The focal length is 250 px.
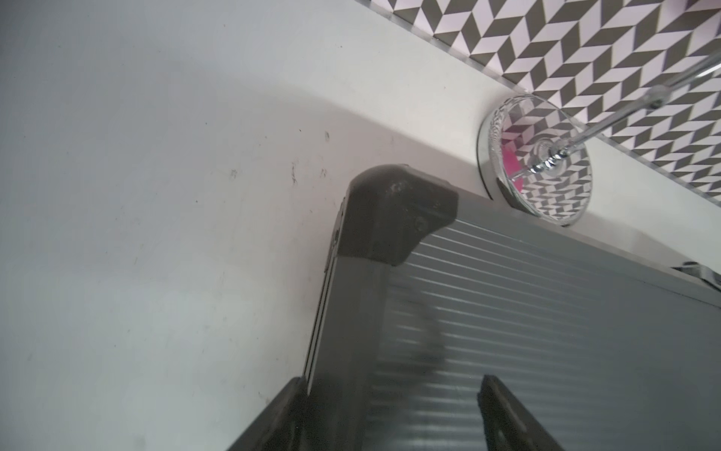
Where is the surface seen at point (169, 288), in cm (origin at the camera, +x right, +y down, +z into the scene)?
(-13.0, 3.5, 16.3)

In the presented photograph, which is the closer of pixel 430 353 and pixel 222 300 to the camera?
pixel 430 353

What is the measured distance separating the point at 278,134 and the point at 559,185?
1.020ft

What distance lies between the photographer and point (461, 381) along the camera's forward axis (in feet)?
0.416

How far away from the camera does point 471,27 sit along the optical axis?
11.43 inches

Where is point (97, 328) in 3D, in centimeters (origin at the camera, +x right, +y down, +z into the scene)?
(-16.1, 5.4, 14.8)

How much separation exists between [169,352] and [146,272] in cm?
4.9

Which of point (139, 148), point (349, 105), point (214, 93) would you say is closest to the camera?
point (139, 148)

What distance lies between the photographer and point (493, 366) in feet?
0.418

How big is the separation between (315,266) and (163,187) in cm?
11.6

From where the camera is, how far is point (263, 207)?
0.193m

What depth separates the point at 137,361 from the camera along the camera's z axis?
0.151 meters

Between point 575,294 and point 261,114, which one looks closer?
point 575,294

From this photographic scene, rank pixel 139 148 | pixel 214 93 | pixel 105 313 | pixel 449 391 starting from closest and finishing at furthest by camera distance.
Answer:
pixel 449 391 < pixel 105 313 < pixel 139 148 < pixel 214 93

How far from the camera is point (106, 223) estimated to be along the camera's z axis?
0.524 feet

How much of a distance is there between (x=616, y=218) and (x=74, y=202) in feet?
1.840

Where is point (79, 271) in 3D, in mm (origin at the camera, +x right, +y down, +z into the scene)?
(-174, 23, 151)

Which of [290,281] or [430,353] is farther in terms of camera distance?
[290,281]

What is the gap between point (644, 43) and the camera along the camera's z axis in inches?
11.19

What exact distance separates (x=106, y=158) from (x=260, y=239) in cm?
10.9

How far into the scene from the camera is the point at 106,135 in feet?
0.557

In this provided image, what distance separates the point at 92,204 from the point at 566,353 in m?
0.299

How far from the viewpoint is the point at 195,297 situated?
0.166 m
